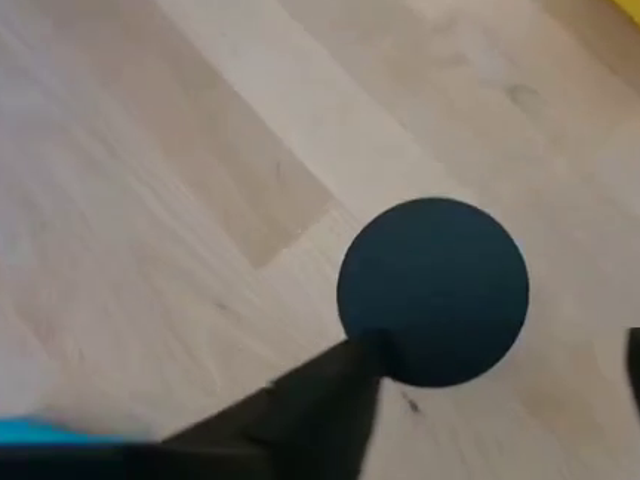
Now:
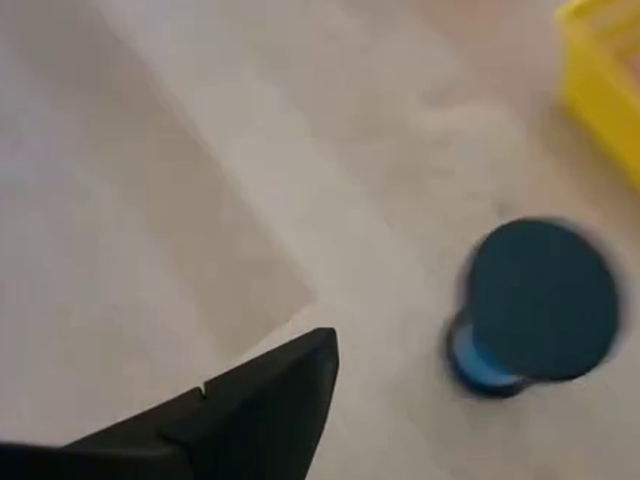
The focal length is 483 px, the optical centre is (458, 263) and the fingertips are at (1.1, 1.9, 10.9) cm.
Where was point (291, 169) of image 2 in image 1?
[291, 75]
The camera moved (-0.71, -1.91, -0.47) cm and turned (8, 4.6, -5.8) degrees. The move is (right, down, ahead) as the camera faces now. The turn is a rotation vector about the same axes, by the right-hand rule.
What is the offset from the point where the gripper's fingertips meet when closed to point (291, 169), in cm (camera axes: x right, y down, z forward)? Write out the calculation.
In image 1: (291, 75)
Lens distortion: small
With the camera's turn undone = (291, 75) rotated by (-8, -4.6, 5.8) degrees = (272, 127)
Shift in y = 127 − 169 = -42 px
Pixels from centre = 127 − 263 = -136 px
Depth = (focal length × move down − pixels from centre × move ahead) ÷ shift = (483 × (-1.91) − (-136) × (-0.47)) ÷ (-42) = (-922.53 − 63.92) ÷ (-42) = -986.45 ÷ (-42) = 23.5 cm
Right of the camera = (x − centre x) × depth ÷ focal length = (291 − 458) × 23.5 ÷ 483 = -8.1 cm
Down from the camera = (y − centre y) × depth ÷ focal length = (169 − 263) × 23.5 ÷ 483 = -4.6 cm
Offset = (right, down, depth) − fingertips = (-8.1, -4.6, 23.5) − (1.1, 1.9, 10.9) = (-9.2, -6.5, 12.6) cm
Would the fingertips close on that exact spot? no
